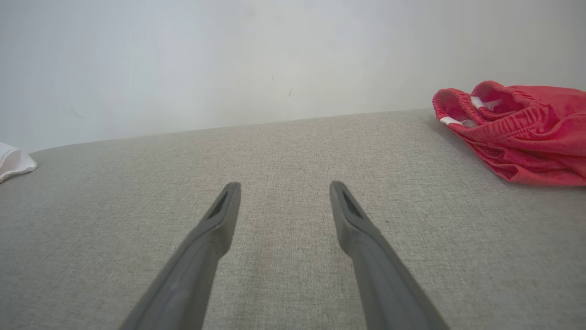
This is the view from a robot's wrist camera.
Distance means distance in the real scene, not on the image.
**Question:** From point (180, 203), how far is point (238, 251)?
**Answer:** That's roughly 0.080 meters.

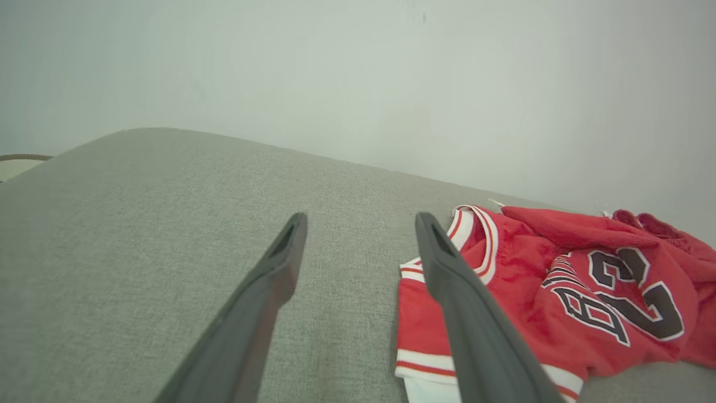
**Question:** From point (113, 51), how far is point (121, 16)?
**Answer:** That's roughly 0.063 meters.

